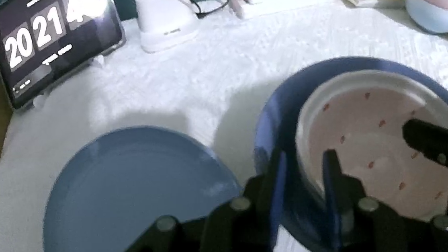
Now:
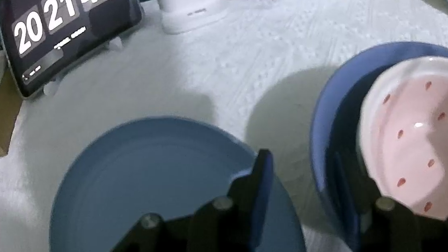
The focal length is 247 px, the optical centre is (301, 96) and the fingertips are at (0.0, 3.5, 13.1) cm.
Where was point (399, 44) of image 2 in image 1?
[343, 59]
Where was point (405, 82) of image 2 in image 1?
[343, 94]
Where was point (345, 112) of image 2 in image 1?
[288, 121]
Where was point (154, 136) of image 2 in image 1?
[133, 143]
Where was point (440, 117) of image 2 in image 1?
[380, 124]
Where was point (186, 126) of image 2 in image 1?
[162, 135]
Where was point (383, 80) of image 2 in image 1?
[320, 92]
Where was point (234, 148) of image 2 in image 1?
[203, 155]
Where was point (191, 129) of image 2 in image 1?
[167, 138]
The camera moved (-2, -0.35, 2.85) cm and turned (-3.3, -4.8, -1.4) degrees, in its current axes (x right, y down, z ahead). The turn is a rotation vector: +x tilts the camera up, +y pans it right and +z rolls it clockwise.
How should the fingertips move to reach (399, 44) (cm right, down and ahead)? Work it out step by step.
In image 1: (343, 59)
Lens distortion: too large to triangulate
Estimated depth: about 16.4 cm
Right of the camera: about 7.0 cm
Down from the camera: about -3.8 cm
Offset = (right, down, depth) - fingertips = (7.0, -3.8, 16.4) - (0.0, 3.5, 13.1) = (7.0, -7.3, 3.3) cm
Between the fingers? no
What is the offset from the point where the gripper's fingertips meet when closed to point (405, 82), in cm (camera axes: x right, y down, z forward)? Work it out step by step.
In image 1: (343, 94)
Lens distortion: too large to triangulate
Estimated depth: about 15.2 cm
Right of the camera: about 6.8 cm
Down from the camera: about -0.9 cm
Offset = (right, down, depth) - fingertips = (6.8, -0.9, 15.2) - (0.0, 3.5, 13.1) = (6.8, -4.4, 2.1) cm
Between the fingers? no
